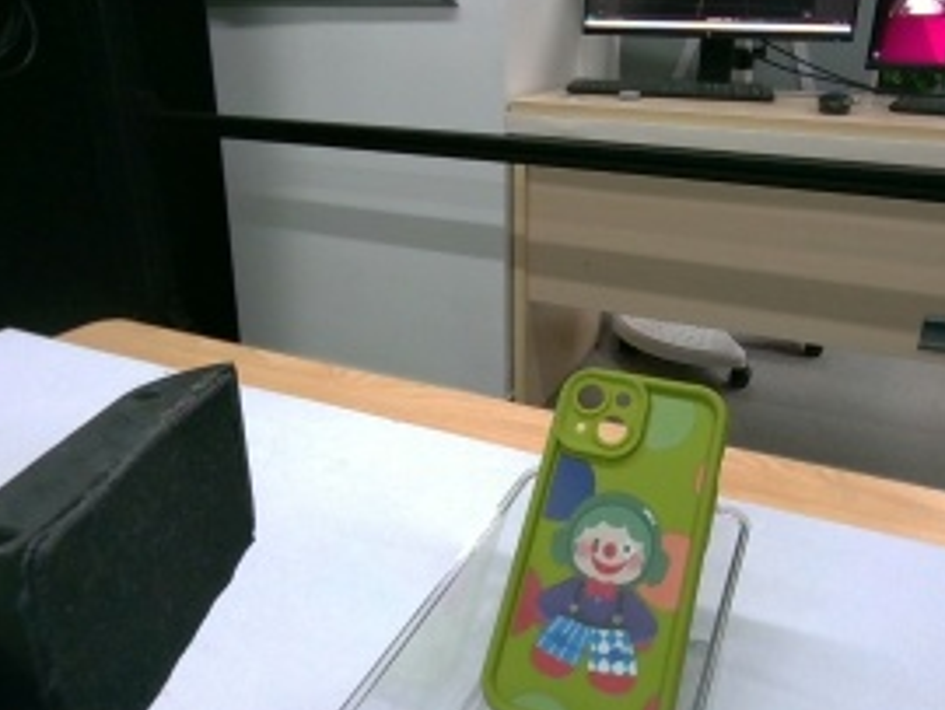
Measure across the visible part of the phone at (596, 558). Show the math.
True size ≈ 7.7 cm
Edges: (520, 542), (702, 580)
Size in the image = √((702 − 520)² + (580 − 542)²) = 186 px
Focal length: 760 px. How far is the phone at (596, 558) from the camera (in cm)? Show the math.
Distance from the camera = focal length × true size ÷ size in the image = 760 × 7.7 ÷ 186 = 31.5 cm
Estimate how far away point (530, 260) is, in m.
1.638
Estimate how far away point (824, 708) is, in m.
0.316
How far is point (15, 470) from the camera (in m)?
0.470
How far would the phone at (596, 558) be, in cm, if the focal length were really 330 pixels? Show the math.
Distance from the camera = focal length × true size ÷ size in the image = 330 × 7.7 ÷ 186 = 13.7 cm
